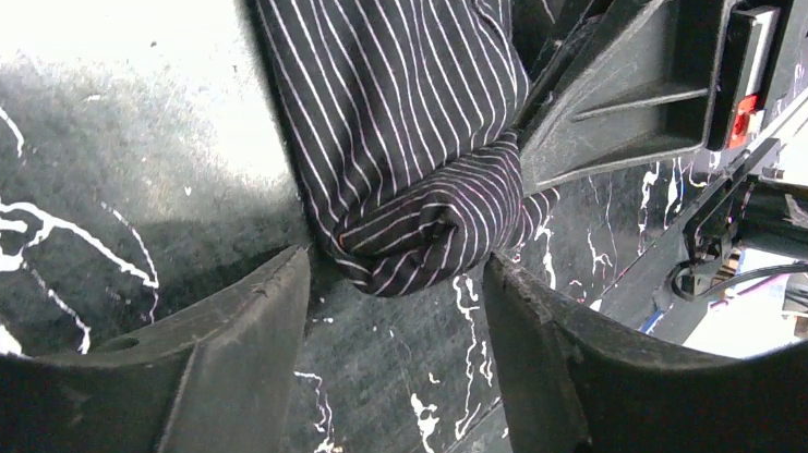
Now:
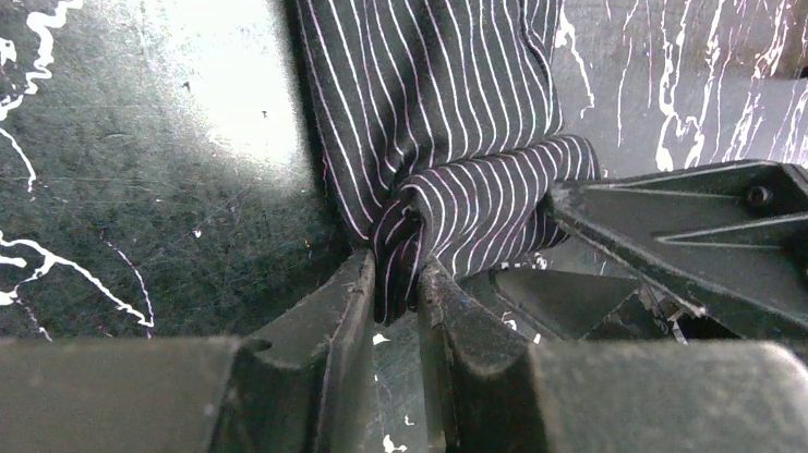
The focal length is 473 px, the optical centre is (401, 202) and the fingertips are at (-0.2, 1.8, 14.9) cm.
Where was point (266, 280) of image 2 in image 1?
[263, 235]
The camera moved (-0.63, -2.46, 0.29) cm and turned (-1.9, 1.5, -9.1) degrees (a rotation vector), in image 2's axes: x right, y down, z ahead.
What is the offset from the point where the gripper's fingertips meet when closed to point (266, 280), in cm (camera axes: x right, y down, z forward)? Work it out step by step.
Match in image 1: (263, 235)
Lens distortion: small
Without the rotation = (263, 235) rotated by (1.9, -1.5, 9.1) degrees = (247, 196)
Parallax in y = 196 - 280 = -84 px
Pixels from centre = 196 - 202 = -6 px
Depth = (focal length × move down - pixels from centre × move ahead) / parallax = (473 × (-2.46) - (-6) × 0.29) / (-84) = (-1163.58 - (-1.74)) / (-84) = -1161.84 / (-84) = 13.8 cm
Right of the camera = (x - centre x) × depth / focal length = (266 - 401) × 13.8 / 473 = -3.9 cm
Down from the camera = (y - centre y) × depth / focal length = (280 - 202) × 13.8 / 473 = 2.3 cm
From the fingertips = (right, down, depth) - fingertips = (-3.9, 2.3, 13.8) - (-0.2, 1.8, 14.9) = (-3.7, 0.5, -1.1) cm
Is that point where the fingertips would close? maybe
